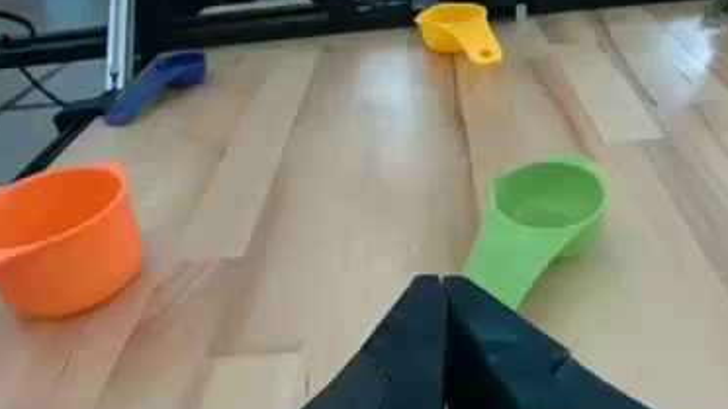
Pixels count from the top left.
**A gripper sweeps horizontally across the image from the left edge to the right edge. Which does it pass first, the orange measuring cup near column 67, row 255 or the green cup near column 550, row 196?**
the orange measuring cup

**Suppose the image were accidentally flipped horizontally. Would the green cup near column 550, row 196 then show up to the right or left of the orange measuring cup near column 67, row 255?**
left

